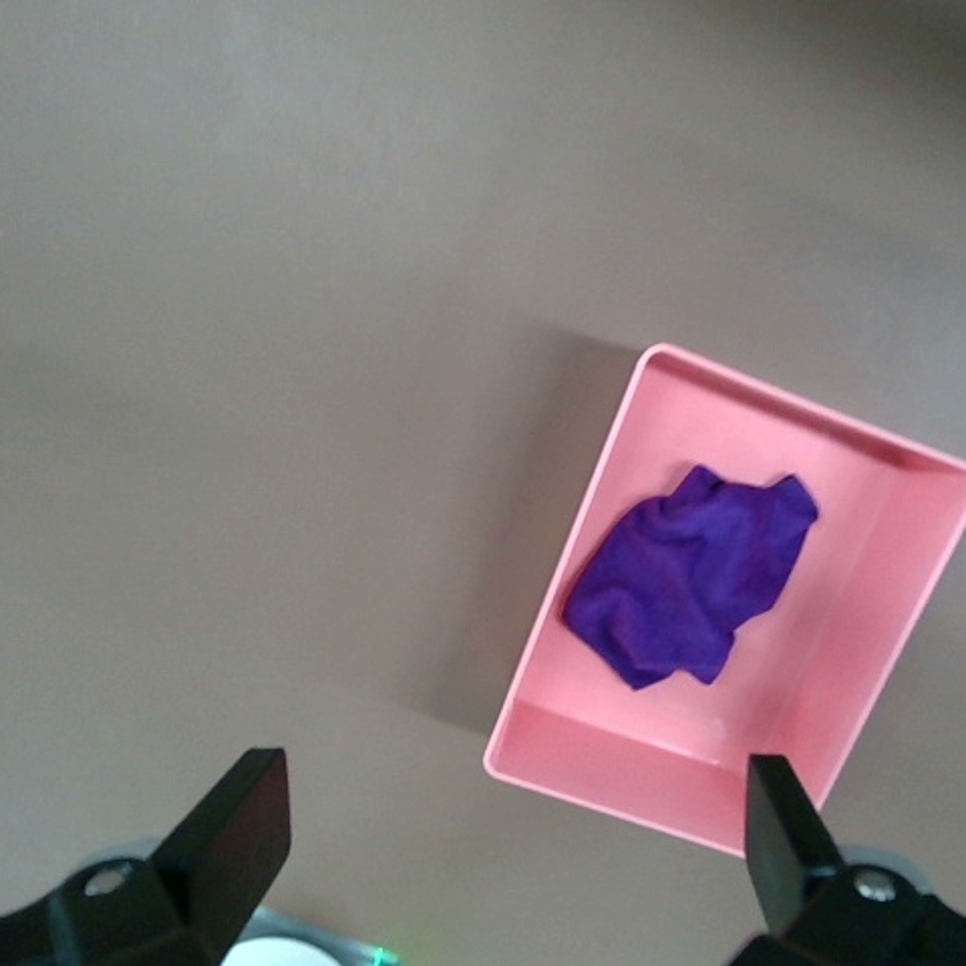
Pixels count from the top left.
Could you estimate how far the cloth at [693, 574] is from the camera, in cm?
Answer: 57.7 centimeters.
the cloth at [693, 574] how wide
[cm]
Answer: 12.5 centimeters.
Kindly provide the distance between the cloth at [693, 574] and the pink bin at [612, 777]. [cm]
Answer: 16.5 centimeters.
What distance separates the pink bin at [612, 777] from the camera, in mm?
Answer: 585 millimeters.
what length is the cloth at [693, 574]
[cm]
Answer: 18.2 centimeters.
